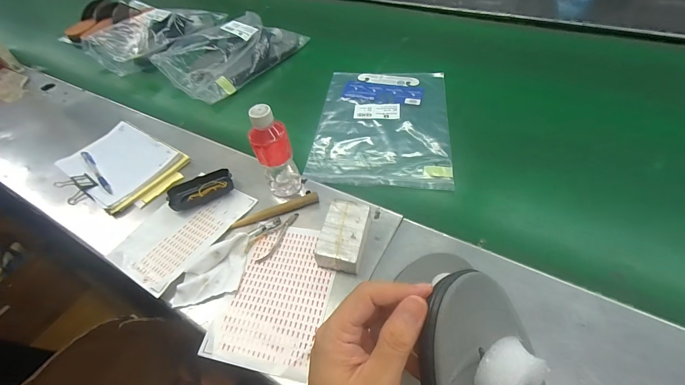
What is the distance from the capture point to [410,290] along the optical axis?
202 mm

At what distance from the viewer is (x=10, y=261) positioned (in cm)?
116.6

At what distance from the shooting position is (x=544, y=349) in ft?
1.227

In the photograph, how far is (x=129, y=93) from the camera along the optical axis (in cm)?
96.1

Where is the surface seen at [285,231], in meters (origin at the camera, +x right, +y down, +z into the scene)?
(-0.094, 0.064, 0.519)

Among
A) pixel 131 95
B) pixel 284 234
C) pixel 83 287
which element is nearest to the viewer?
pixel 284 234

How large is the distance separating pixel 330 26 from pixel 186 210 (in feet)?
2.524

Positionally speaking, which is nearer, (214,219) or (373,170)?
(214,219)

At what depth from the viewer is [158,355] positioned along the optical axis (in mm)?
918

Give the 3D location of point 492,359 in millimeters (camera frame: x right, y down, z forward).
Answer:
(87, 97, 184)

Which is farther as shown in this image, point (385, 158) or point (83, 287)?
point (83, 287)

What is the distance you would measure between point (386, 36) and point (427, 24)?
5.03 inches

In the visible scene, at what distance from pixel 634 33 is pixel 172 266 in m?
1.214

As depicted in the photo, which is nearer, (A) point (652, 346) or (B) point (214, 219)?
(A) point (652, 346)

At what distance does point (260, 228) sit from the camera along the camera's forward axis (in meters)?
0.523

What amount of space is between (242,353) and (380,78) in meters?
0.678

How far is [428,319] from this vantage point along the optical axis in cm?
19.5

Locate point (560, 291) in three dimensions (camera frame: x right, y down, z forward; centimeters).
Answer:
(29.3, 13.3, 42.4)

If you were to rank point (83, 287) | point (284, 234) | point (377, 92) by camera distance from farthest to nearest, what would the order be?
1. point (83, 287)
2. point (377, 92)
3. point (284, 234)

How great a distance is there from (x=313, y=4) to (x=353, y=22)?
24.4 cm

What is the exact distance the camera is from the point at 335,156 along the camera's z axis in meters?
0.636

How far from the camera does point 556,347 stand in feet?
1.223

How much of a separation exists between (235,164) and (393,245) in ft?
1.157
